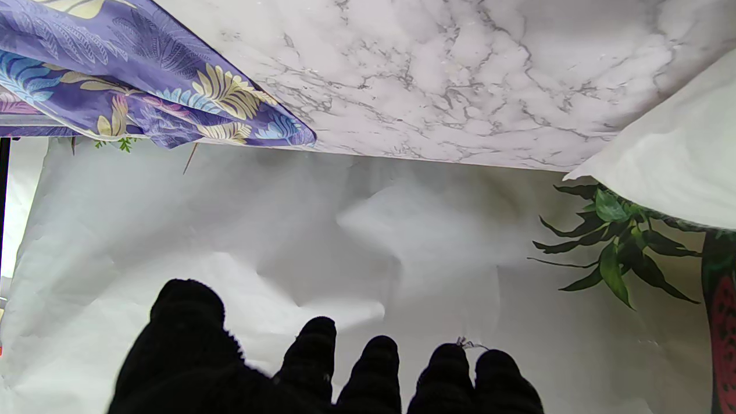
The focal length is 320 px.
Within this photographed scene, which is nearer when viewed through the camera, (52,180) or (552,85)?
(552,85)

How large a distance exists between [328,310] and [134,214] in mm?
533

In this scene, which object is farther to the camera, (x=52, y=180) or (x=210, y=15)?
(x=52, y=180)

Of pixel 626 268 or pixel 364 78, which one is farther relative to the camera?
pixel 626 268

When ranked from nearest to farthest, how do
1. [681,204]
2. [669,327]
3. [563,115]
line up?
[681,204] < [563,115] < [669,327]

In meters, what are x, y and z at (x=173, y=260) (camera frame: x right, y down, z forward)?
(-0.458, 0.127, 0.730)

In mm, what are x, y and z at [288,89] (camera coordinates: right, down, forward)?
(-76, -111, 304)

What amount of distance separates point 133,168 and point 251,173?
30.0 cm

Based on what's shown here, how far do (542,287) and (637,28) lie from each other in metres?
0.63

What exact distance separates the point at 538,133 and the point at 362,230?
503 mm

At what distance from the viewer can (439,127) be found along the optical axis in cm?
35.8

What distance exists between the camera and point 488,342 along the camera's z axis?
0.68m

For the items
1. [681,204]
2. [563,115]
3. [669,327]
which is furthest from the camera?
[669,327]

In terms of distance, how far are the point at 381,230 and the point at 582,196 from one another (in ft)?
1.45

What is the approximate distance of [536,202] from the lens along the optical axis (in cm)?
71.4

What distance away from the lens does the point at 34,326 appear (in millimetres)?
753

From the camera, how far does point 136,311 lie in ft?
2.39

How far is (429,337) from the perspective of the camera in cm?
71.8

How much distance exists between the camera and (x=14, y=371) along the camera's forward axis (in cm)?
73.8

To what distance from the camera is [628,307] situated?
0.63 m

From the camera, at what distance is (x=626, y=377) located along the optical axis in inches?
23.28

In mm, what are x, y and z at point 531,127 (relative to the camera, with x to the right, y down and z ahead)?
(161, -78, 320)

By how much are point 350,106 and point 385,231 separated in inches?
18.86
